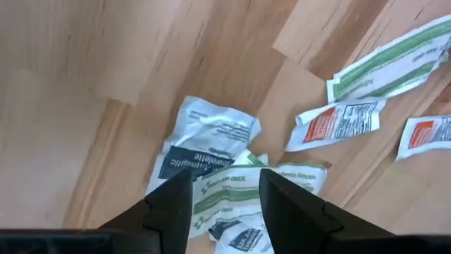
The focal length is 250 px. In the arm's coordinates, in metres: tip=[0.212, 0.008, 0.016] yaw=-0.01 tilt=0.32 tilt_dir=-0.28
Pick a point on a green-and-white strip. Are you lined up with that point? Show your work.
Green-and-white strip: pixel (229, 185)
Going straight down, the gripper lands at: (215, 165)
Gap right in the image ≈ 0.006 m
Gap up in the image ≈ -0.012 m
Image right, in the arm's axes = (cos(yaw), sin(yaw)) = (cos(-0.01), sin(-0.01)) = (1.000, -0.010)
Image up, in the arm's axes = (-sin(yaw), cos(yaw)) = (0.010, 1.000)
Move = gap right × image right + gap up × image up = 0.006 × (1.000, -0.010) + (-0.012) × (0.010, 1.000) = (0.006, -0.012) m
New position = tip + move = (0.212, 0.008) + (0.006, -0.012) = (0.218, -0.004) m
Distance to move = √(0.006² + (-0.012)²) = 0.013 m
Lined up (within 0.02 m)? 0.013 < 0.02, so yes
